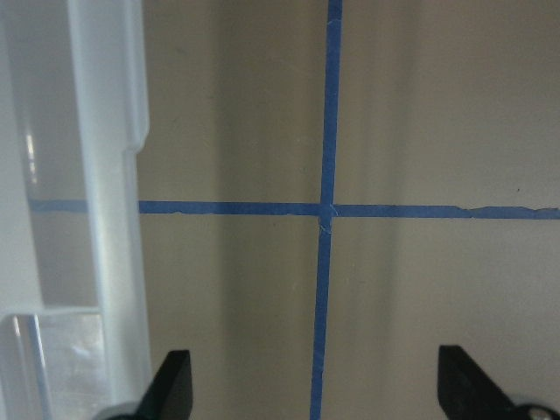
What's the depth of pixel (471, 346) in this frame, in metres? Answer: 0.351 metres.
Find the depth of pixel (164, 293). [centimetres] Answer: 33.4 centimetres.
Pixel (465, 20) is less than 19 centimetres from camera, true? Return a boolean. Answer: False
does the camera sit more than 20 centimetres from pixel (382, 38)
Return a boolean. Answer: True
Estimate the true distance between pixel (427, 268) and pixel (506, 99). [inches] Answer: 5.6 inches.
